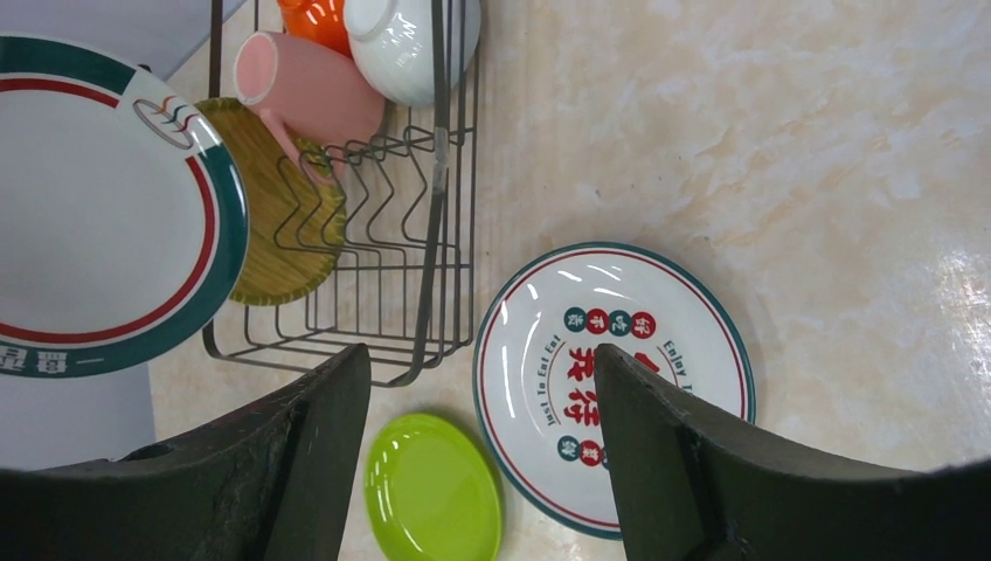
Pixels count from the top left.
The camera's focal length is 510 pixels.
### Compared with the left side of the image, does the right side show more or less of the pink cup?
less

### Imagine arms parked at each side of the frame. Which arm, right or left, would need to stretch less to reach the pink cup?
left

